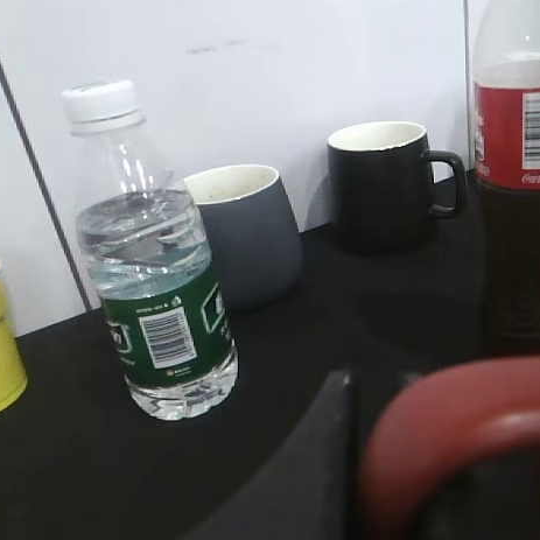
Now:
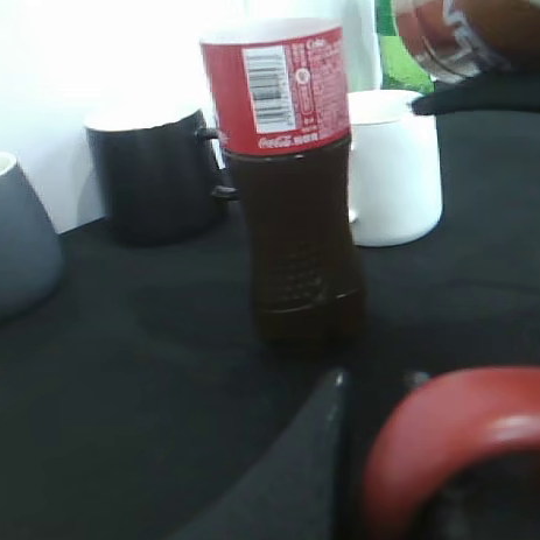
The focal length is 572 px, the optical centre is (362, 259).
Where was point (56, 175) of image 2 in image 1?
[294, 184]
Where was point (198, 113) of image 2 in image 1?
[424, 137]
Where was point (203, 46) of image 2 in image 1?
[481, 88]
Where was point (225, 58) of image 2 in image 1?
[504, 101]
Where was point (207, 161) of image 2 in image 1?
[427, 181]
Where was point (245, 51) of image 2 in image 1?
[526, 95]
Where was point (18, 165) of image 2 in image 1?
[279, 178]
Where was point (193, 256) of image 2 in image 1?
[409, 268]
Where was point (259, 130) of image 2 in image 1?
[525, 166]
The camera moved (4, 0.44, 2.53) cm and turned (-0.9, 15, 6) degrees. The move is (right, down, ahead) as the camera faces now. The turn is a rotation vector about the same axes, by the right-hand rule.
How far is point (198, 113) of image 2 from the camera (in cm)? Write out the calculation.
Same point in image 1: (424, 137)
Lens distortion: small
With the camera's turn undone = (424, 137) rotated by (0.9, -15, -6) degrees = (260, 128)
Disparity in x = 260 - 198 = 62 px
Pixels from centre = 260 - 362 = -102 px
Depth = (focal length * move right - pixels from centre * move ahead) / disparity = (572 * 4 - (-102) * 2.53) / 62 = (2288 - (-258.06)) / 62 = 2546.06 / 62 = 41.1 cm
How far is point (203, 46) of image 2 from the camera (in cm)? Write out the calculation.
Same point in image 1: (481, 88)
Lens distortion: small
With the camera's turn undone = (481, 88) rotated by (0.9, -15, -6) degrees = (311, 77)
Disparity in x = 311 - 203 = 108 px
Pixels from centre = 311 - 362 = -51 px
Depth = (focal length * move right - pixels from centre * move ahead) / disparity = (572 * 4 - (-51) * 2.53) / 108 = (2288 - (-129.03)) / 108 = 2417.03 / 108 = 22.4 cm
